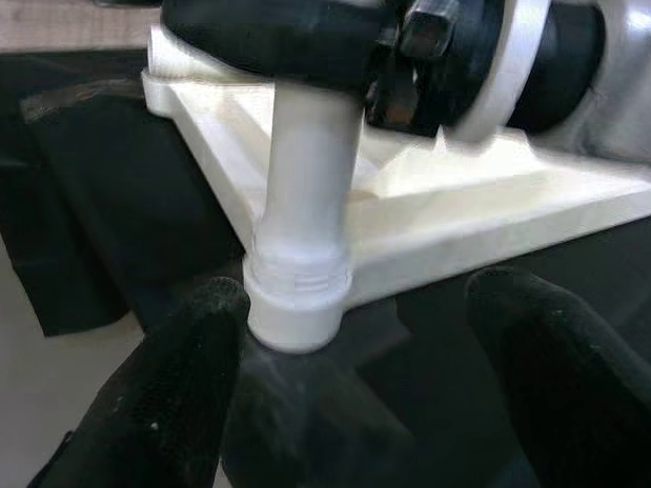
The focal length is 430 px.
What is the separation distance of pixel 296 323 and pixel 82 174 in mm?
255

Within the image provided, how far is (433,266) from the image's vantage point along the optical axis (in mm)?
274

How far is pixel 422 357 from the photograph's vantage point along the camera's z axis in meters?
0.237

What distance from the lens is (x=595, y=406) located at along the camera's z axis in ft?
0.203

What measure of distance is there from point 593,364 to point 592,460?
0.044ft

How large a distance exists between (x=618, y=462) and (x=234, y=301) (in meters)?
0.071

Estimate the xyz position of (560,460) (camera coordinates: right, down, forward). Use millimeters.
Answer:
(37, 35, 68)

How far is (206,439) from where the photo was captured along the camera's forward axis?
71mm

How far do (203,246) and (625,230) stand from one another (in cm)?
36.3

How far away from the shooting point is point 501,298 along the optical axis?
86 millimetres

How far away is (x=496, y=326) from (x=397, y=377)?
5.89 inches

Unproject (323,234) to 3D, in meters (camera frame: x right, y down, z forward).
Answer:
(-0.001, -0.005, 0.200)

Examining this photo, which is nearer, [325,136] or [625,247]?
[325,136]

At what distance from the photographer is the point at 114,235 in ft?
0.975

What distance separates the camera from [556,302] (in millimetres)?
76

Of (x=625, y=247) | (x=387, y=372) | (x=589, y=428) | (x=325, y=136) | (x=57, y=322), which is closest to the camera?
(x=589, y=428)

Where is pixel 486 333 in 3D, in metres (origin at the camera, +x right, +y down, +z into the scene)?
(0.034, 0.019, 0.091)

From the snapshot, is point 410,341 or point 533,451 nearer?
point 533,451

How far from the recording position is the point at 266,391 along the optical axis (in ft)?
0.700

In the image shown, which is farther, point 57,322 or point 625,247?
point 57,322

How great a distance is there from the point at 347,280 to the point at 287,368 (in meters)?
0.056

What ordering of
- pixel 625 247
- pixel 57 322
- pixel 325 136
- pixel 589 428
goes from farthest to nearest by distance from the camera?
pixel 57 322, pixel 625 247, pixel 325 136, pixel 589 428

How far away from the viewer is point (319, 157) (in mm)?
170
